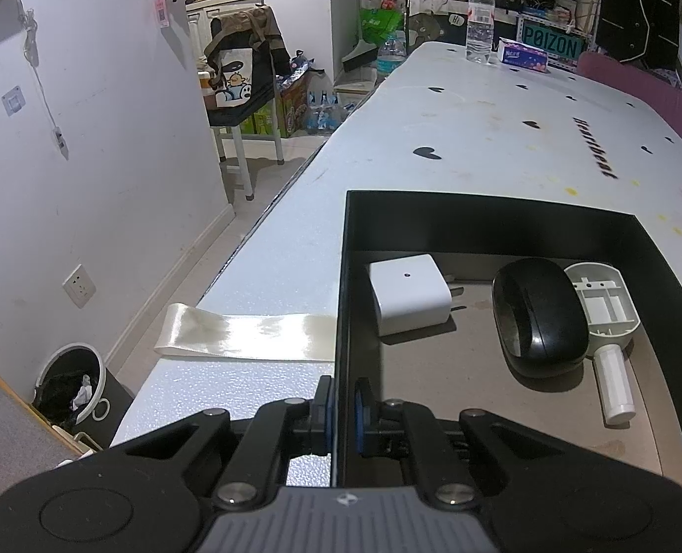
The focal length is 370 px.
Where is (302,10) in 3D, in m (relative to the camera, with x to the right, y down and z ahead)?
(-0.223, -1.536, 1.712)

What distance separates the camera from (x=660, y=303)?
0.539 feet

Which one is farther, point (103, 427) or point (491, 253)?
point (103, 427)

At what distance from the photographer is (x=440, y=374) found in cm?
19.4

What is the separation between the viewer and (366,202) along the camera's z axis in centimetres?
20.5

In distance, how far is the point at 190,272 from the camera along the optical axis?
130.9 cm

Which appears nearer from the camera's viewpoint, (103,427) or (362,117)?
(362,117)

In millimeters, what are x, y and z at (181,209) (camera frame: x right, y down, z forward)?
(-560, -243, 1206)

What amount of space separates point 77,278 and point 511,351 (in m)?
1.045

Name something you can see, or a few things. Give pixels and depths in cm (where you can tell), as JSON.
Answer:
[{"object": "black oval mouse", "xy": [540, 317], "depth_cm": 18.0}, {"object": "small cylinder", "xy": [605, 305], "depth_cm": 20.0}, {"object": "white square charger", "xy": [409, 295], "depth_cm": 19.9}, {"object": "open black cardboard box", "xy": [347, 285]}]

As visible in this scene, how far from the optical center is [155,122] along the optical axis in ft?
3.199

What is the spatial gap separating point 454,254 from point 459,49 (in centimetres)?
91.1

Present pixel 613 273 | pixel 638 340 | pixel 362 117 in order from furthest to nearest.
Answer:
pixel 362 117, pixel 613 273, pixel 638 340

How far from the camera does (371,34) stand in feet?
6.259

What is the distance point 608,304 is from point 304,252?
0.220m

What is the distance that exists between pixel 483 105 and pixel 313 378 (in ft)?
1.674

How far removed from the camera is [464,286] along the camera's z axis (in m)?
0.237

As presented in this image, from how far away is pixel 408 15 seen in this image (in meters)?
1.658
